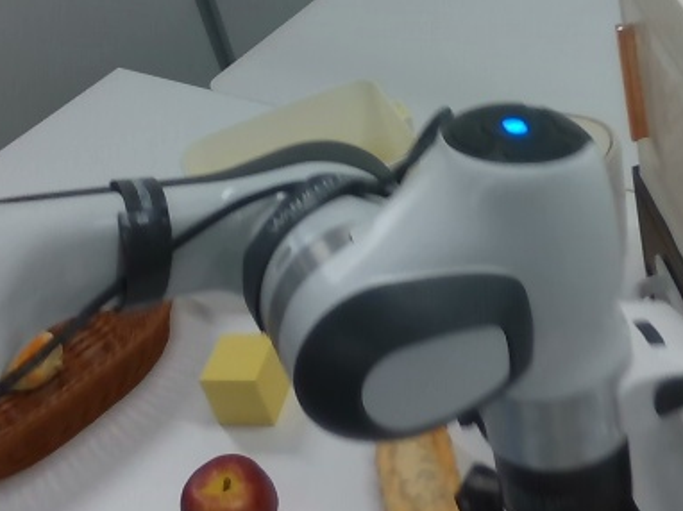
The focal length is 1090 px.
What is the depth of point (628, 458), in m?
0.59
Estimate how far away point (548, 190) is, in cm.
47.9
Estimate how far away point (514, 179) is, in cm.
47.7
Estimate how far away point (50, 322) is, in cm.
52.4
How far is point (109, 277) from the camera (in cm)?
53.6
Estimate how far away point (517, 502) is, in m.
0.59
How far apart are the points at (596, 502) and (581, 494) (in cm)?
1.2
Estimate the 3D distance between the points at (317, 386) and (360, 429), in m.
0.03
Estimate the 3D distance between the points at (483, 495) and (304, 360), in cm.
23.4
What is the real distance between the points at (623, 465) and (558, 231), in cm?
17.2
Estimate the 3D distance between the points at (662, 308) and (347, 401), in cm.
21.7
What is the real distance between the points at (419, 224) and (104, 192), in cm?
16.6
